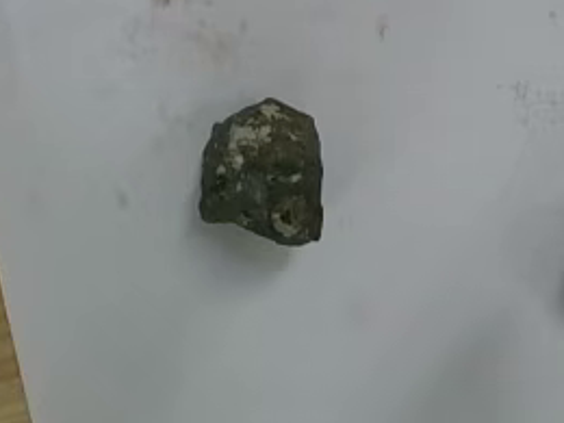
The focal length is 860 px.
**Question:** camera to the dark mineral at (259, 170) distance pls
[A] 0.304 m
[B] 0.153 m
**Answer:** [B] 0.153 m

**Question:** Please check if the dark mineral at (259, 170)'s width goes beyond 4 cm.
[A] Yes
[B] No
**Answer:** [B] No

